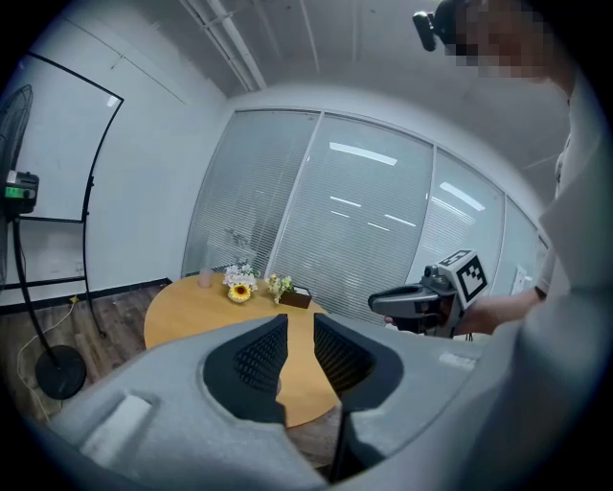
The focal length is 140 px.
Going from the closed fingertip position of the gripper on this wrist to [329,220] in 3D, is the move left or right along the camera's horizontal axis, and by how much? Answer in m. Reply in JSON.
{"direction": "right", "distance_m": 0.191}

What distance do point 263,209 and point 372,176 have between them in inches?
40.16

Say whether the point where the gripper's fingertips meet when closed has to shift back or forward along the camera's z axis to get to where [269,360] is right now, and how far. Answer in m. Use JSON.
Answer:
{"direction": "back", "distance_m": 0.032}

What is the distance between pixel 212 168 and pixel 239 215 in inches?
32.06

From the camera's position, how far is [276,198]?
129.1cm

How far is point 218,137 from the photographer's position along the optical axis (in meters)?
1.512

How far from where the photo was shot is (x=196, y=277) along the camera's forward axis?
786 millimetres

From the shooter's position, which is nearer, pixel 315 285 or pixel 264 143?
pixel 315 285

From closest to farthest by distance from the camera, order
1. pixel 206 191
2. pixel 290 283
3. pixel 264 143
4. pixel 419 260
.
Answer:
pixel 290 283, pixel 419 260, pixel 264 143, pixel 206 191

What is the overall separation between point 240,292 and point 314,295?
688 mm

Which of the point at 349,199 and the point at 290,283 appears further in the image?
the point at 349,199

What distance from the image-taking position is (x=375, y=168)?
1.111 m

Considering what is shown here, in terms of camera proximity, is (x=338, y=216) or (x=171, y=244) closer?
(x=338, y=216)

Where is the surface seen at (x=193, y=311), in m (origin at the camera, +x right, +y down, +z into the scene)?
(-0.496, 0.300, 0.517)

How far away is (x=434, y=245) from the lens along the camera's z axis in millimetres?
1010

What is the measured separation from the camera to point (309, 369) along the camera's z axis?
1.486 ft

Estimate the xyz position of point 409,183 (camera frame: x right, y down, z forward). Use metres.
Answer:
(0.913, -0.530, 1.054)

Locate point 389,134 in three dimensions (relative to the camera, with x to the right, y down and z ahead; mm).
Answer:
(807, -1051, 1076)

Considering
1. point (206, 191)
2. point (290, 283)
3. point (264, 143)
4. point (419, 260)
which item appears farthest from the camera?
point (206, 191)

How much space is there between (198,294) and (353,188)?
1.329 metres

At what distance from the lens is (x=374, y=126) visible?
1.102 m

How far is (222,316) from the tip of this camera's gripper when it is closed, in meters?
0.664

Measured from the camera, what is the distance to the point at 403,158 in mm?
1058

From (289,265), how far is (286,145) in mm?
1180

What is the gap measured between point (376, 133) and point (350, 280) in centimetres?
139.5

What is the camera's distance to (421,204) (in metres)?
1.034

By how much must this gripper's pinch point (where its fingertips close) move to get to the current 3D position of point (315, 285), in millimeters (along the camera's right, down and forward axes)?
(80, 301, 1098)
